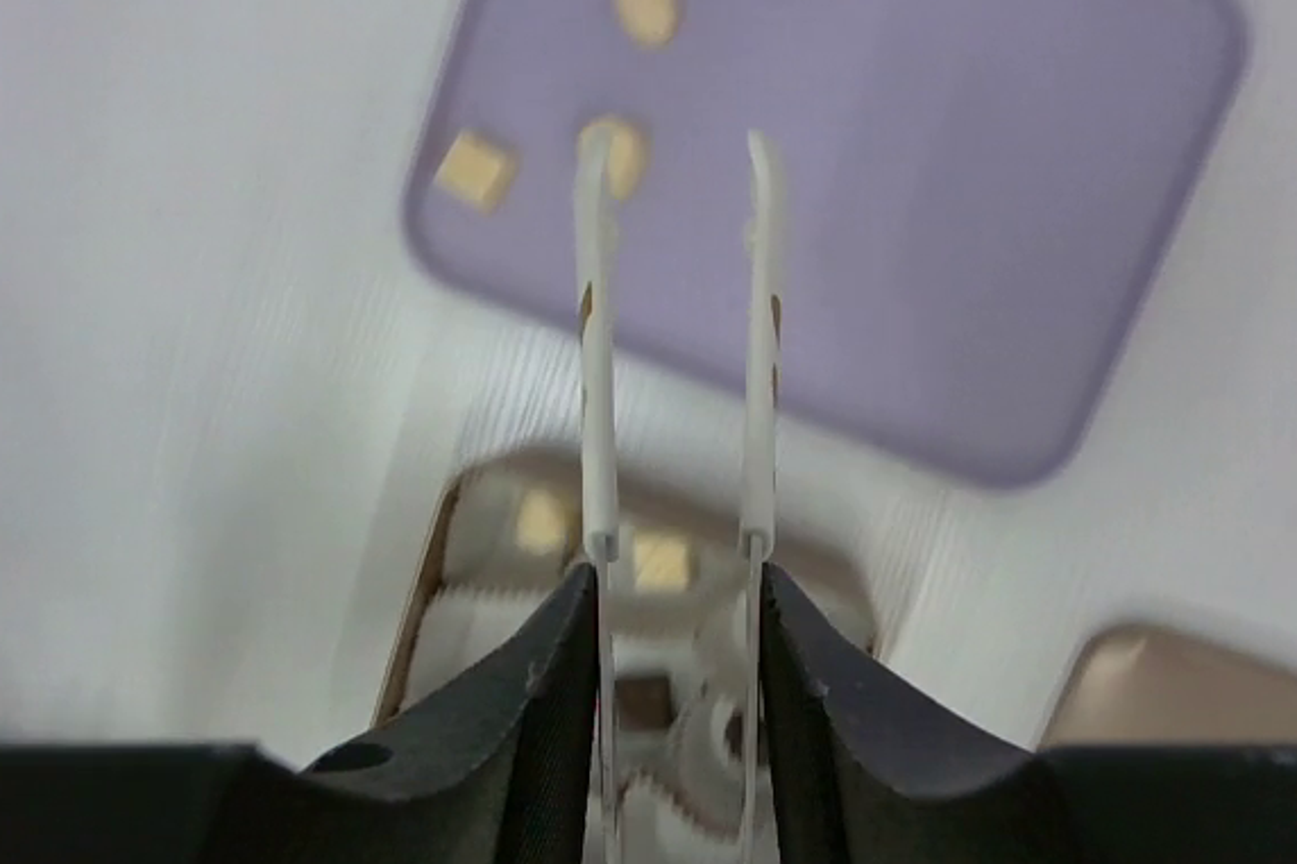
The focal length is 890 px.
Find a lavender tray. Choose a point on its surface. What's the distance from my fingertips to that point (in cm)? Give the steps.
Where the fingertips would meet: pixel (675, 580), depth ≈ 14.9 cm
Lavender tray: pixel (992, 91), depth ≈ 36.2 cm
Forward = object depth − fingertip depth = 36.2 − 14.9 = 21.3 cm
Right of the fingertips ≈ 12.7 cm
Down from the fingertips ≈ -17.0 cm
Distance = √(forward² + right² + down²) = √(21.3² + 12.7² + (-17.0)²) = 30.1 cm
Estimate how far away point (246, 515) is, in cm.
42.1
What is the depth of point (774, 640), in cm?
11.5
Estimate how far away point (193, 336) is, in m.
0.412
